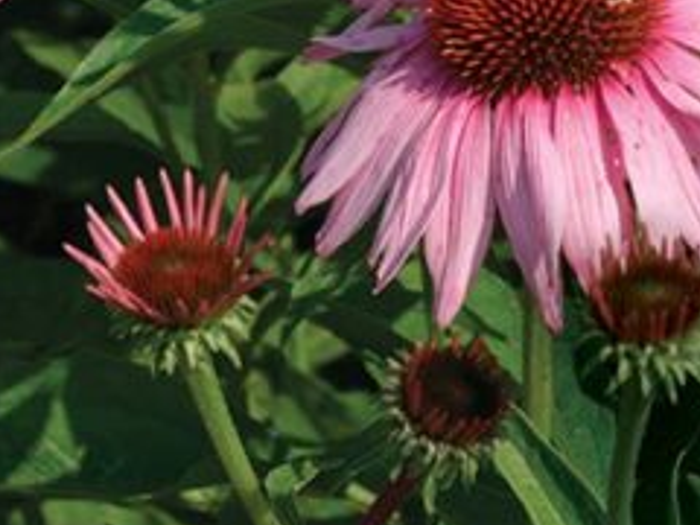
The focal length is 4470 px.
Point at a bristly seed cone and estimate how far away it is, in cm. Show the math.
Position in the image: (447, 403)
Edge pixels: (441, 479), (453, 339)
Apparent size = √((453 - 441)² + (479 - 339)²) = 141 px
Actual size ≈ 2.7 cm
Depth = focal length × actual size / apparent size = 4470 × 2.7 / 141 = 85.6 cm
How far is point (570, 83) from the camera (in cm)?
83.6
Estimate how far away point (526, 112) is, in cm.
83.3
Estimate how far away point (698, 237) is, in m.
0.814
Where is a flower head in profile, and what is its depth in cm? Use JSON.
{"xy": [558, 97], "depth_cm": 83.4}
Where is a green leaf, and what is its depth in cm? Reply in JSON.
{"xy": [185, 36], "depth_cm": 93.5}
